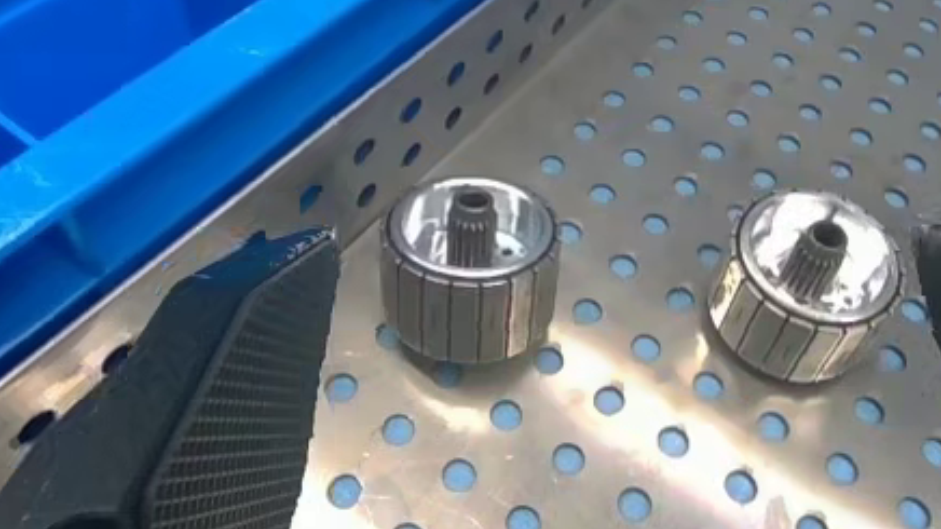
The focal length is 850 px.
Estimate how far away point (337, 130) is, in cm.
17.0
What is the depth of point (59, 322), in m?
0.142
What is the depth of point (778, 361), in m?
0.181
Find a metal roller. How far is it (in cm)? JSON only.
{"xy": [471, 245], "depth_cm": 17.1}
